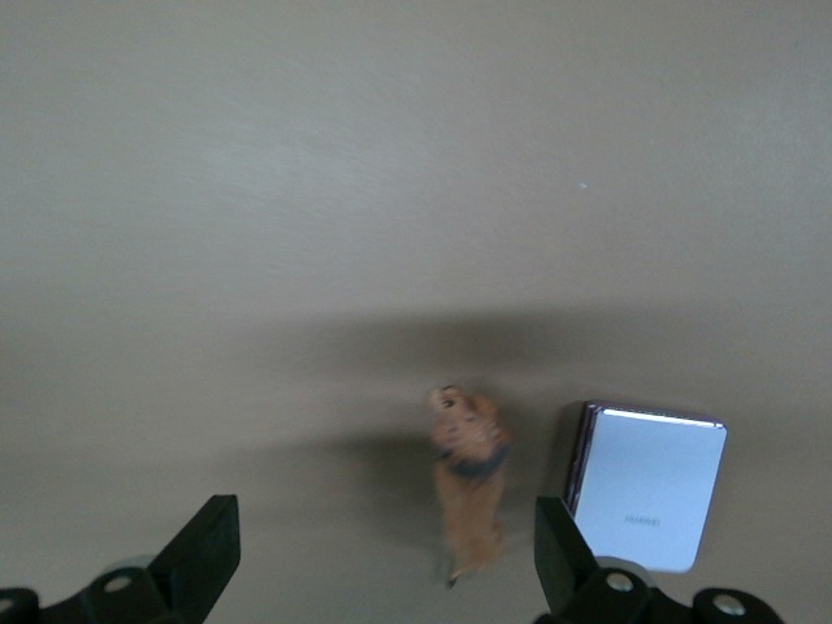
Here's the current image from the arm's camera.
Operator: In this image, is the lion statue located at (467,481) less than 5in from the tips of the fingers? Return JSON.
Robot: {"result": true}
